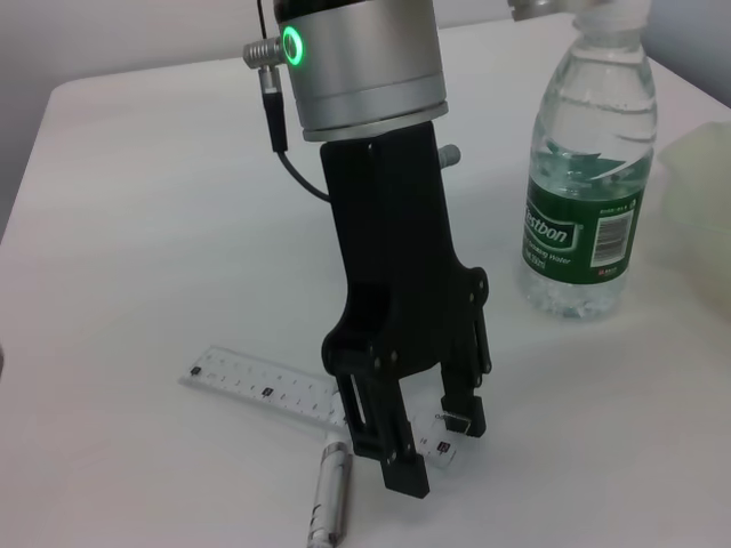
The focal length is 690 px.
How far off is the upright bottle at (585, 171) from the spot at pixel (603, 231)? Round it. 4 cm
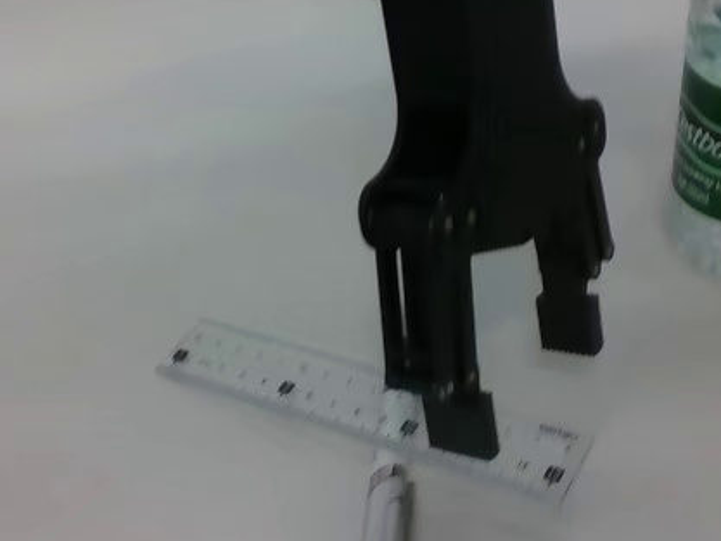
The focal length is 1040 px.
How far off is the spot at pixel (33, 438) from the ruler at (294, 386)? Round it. 9 cm
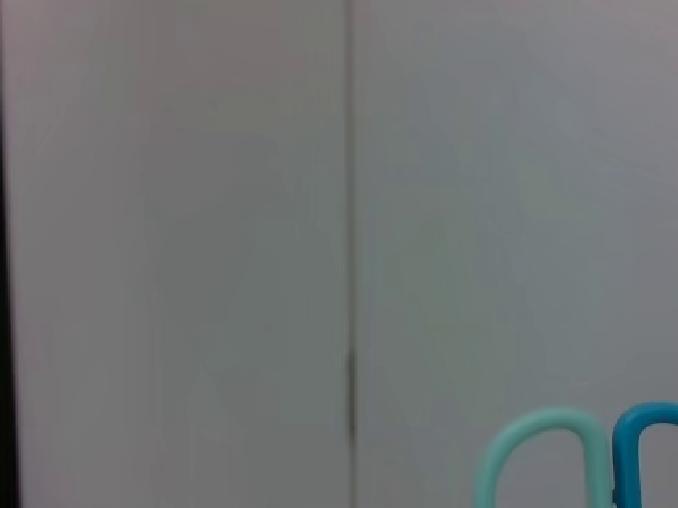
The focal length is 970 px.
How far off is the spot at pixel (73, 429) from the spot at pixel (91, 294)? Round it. 11 cm
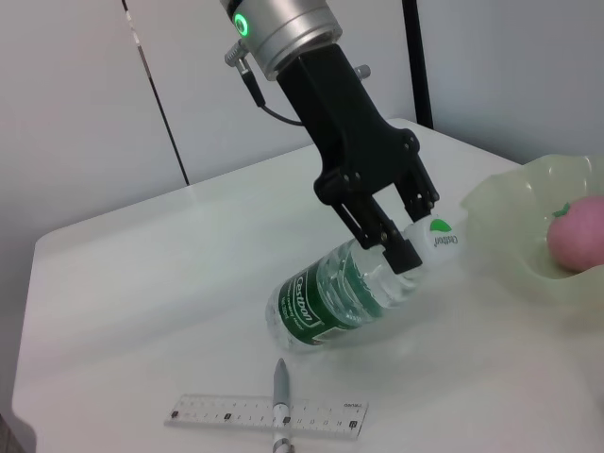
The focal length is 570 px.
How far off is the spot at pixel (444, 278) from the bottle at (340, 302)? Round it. 16 cm
